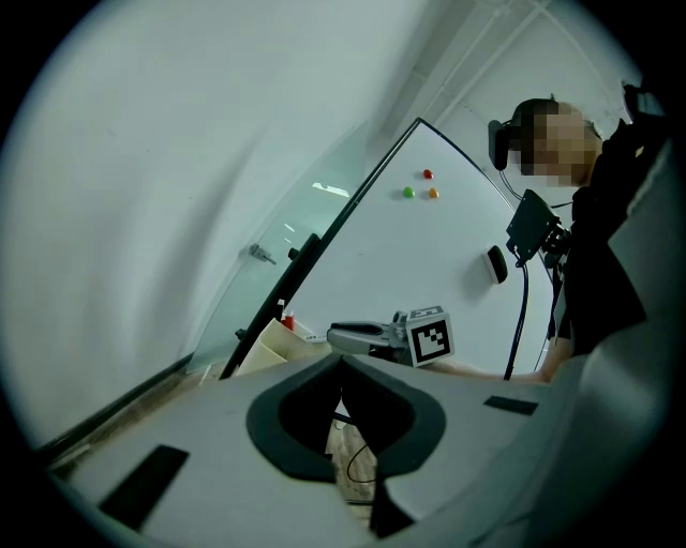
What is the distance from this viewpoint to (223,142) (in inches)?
12.47

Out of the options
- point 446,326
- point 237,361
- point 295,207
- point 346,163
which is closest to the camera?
point 446,326

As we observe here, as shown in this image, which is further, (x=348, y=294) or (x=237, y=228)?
(x=237, y=228)

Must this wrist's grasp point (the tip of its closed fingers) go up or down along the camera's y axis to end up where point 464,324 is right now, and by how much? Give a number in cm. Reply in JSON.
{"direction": "down", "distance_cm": 8.1}

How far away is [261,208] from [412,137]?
0.734 m

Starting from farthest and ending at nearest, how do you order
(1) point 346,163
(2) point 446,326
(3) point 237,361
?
(1) point 346,163, (3) point 237,361, (2) point 446,326

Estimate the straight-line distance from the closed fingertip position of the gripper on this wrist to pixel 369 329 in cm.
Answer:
18.5

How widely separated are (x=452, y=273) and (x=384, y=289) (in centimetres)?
19.1

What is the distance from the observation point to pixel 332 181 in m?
1.051

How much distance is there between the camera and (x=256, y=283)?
3.014 ft

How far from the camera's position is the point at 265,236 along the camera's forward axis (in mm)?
921

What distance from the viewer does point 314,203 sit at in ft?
3.296

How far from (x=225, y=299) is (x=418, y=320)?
1.056 meters

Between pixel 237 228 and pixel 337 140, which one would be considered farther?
pixel 337 140

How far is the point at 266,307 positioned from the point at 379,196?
0.335 meters

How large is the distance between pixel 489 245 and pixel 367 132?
143.5 cm

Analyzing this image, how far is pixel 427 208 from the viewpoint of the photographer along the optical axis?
1.171 ft

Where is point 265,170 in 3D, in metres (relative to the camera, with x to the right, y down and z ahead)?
(-0.325, -0.437, 0.580)

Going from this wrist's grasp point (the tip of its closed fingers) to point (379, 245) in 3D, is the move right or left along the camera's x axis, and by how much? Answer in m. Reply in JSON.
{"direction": "right", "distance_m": 0.072}

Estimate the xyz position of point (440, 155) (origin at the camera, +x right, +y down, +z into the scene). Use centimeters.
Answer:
(29.2, -35.4, 37.7)

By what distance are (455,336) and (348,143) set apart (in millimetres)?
1420

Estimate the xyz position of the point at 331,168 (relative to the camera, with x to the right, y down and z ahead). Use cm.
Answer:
(-7.5, -76.1, 104.7)

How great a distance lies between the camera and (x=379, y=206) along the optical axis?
0.342 metres

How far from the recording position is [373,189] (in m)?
0.342

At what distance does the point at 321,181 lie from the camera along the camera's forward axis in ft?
3.344

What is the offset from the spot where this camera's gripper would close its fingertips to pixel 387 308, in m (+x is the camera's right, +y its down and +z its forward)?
(0.088, 0.021, 0.220)

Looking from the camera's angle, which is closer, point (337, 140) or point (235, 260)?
point (235, 260)
